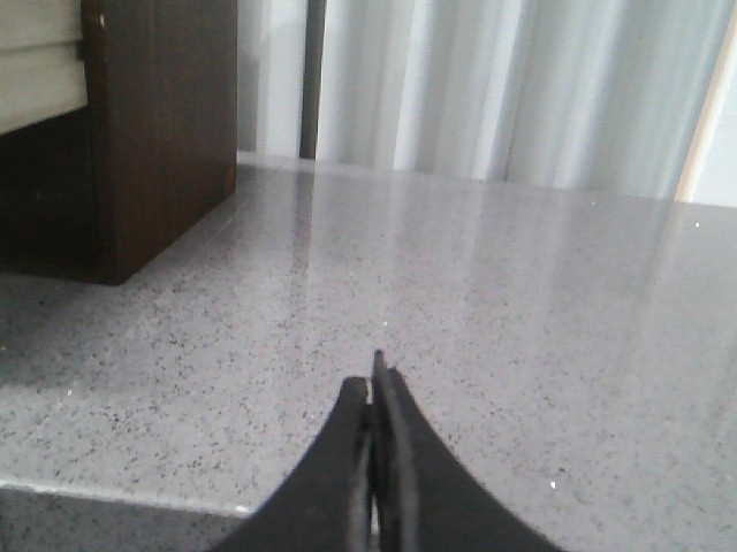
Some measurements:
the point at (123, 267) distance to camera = 37.6cm
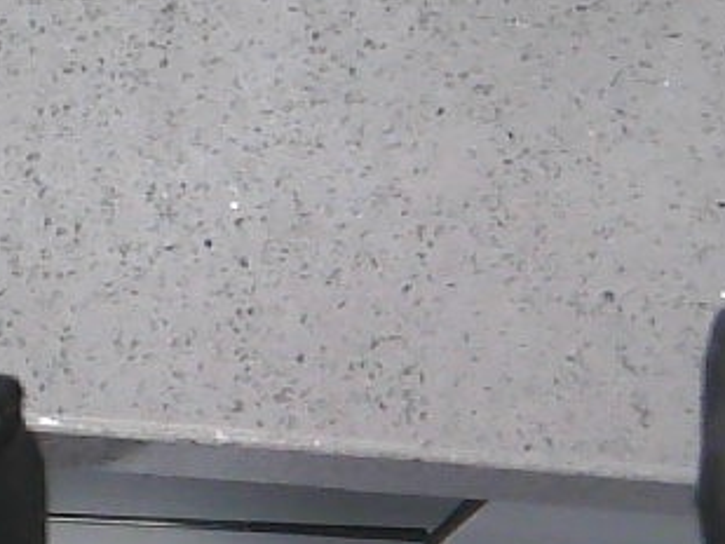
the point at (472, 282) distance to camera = 29.7cm
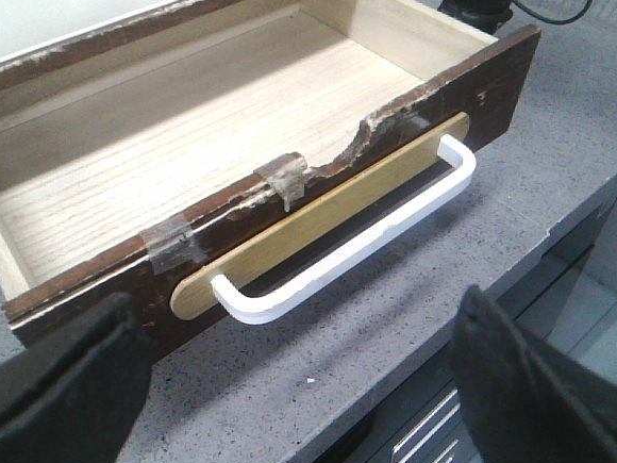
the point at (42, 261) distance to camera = 29.7cm
